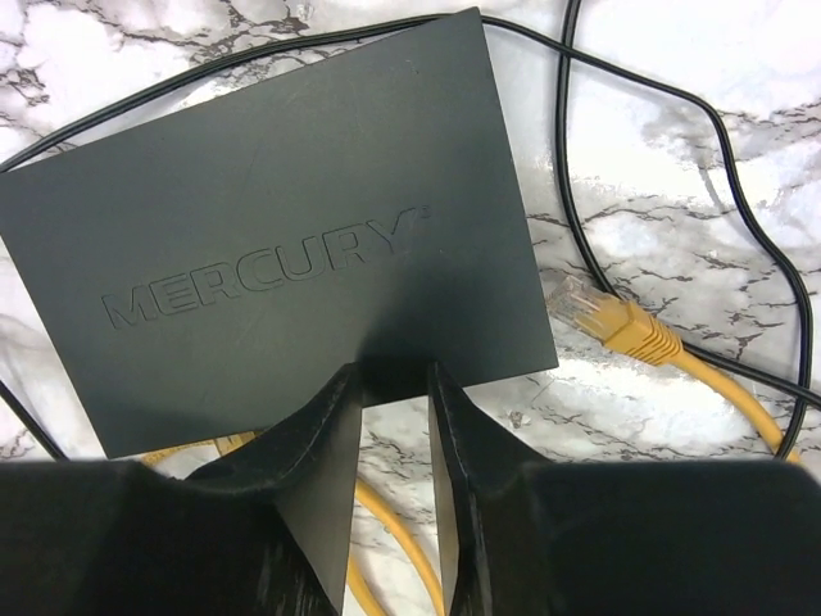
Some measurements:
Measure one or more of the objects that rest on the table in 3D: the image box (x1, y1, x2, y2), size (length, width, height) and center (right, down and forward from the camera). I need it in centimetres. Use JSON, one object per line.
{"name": "yellow ethernet cable", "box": [546, 276, 783, 452], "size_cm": [9.7, 1.5, 2.4], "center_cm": [8.4, 1.8, 15.4]}

